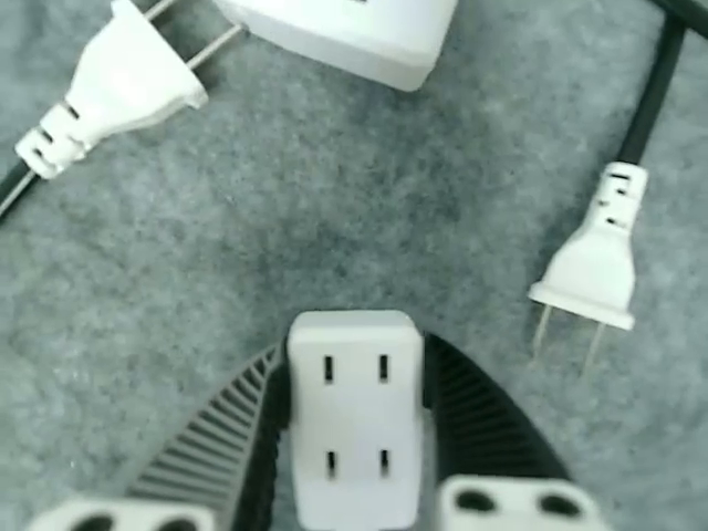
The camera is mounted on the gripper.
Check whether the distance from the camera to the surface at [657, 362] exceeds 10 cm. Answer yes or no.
yes
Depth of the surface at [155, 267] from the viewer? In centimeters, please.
11.9 cm
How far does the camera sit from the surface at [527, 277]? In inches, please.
5.3 in
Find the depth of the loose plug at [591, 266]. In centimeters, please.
12.1 cm
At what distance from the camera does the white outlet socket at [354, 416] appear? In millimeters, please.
112 mm
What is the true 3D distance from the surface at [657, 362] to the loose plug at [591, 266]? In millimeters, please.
47 mm
